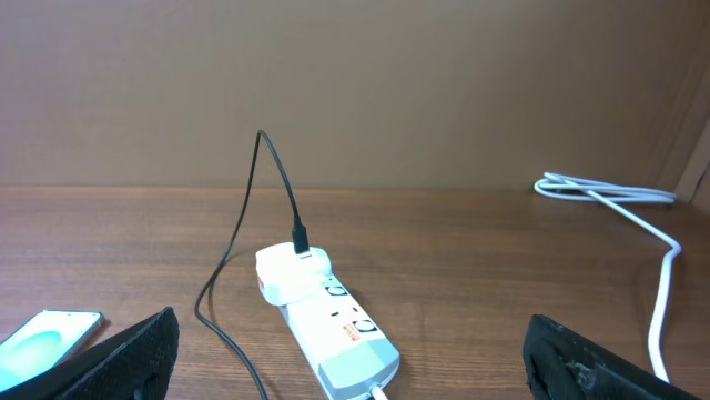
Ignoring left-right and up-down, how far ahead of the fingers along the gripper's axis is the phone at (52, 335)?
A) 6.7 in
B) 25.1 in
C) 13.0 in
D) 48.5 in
A
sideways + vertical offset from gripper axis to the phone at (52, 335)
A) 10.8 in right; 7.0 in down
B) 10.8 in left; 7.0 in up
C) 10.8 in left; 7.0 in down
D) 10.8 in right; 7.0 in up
C
